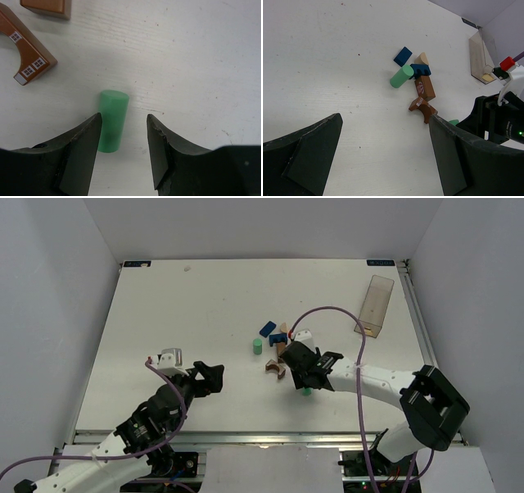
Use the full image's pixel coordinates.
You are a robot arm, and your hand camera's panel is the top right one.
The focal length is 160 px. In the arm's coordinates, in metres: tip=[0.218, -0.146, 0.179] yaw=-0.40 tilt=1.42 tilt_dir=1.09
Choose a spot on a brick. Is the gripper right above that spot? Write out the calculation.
Brick: pixel (425, 87)
Where the gripper would land: (341, 150)
Gap right in the picture: about 0.171 m
Gap up in the picture: about 0.163 m
Picture right, in the arm's axes = (cos(yaw), sin(yaw)) = (cos(-0.40), sin(-0.40)) = (0.921, -0.389)
Picture up, in the arm's axes = (-sin(yaw), cos(yaw)) = (0.389, 0.921)
Move = gap right * picture right + gap up * picture up = 0.171 * (0.921, -0.389) + 0.163 * (0.389, 0.921) = (0.221, 0.084) m
Goal = tip + move = (0.218, -0.146) + (0.221, 0.084) = (0.439, -0.062) m
Length of the move = sqrt(0.221^2 + 0.084^2) = 0.236 m
Lined up (within 0.02 m)? 0.236 >= 0.02, so no
